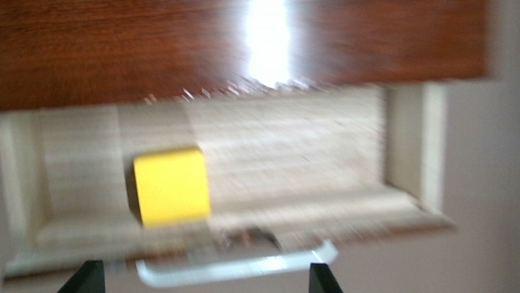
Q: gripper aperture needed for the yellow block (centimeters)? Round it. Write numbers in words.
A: five centimetres
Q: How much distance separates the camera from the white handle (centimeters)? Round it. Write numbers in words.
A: twenty-eight centimetres
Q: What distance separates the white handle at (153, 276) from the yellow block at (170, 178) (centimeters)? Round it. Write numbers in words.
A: eight centimetres
